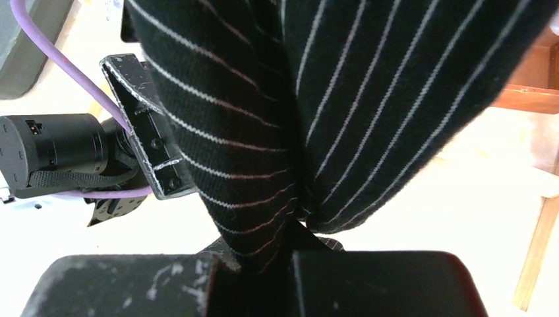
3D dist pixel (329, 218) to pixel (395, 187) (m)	0.02
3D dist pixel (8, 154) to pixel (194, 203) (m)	0.20
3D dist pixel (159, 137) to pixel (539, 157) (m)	0.42
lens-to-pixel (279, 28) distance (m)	0.05
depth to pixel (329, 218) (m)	0.09
